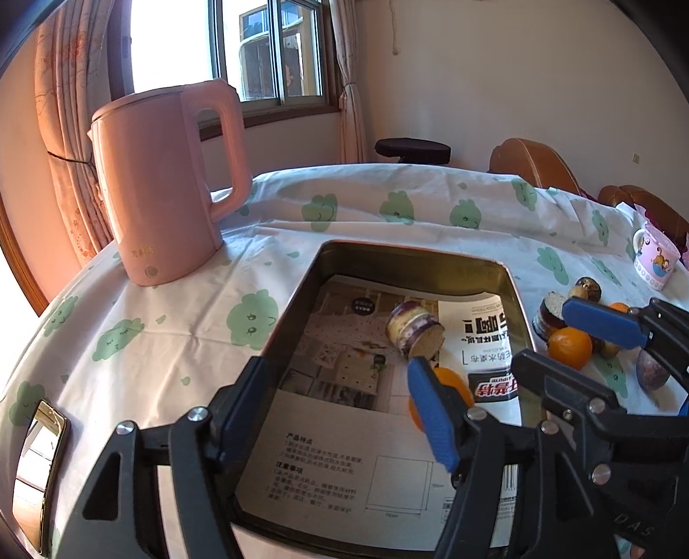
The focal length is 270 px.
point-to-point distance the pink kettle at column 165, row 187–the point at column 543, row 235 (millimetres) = 476
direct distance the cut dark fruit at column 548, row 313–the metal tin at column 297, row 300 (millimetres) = 194
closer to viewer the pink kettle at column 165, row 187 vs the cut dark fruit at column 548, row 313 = cut dark fruit
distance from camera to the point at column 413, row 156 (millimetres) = 1791
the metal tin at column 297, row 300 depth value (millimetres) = 162
